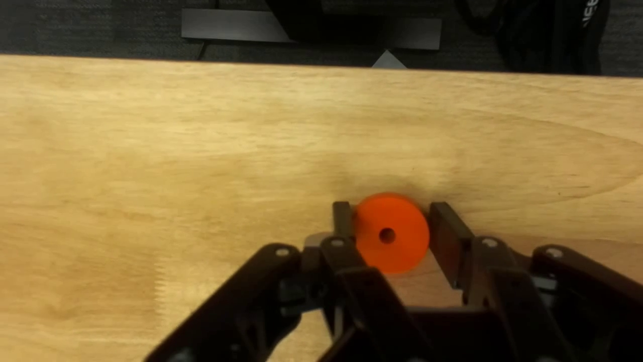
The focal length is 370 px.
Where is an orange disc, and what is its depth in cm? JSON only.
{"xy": [402, 231], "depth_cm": 16.3}
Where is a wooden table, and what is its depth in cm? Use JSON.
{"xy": [150, 125], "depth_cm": 17.8}
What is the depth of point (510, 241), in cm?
17.1
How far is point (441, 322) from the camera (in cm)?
9.1
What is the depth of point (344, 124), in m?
0.170
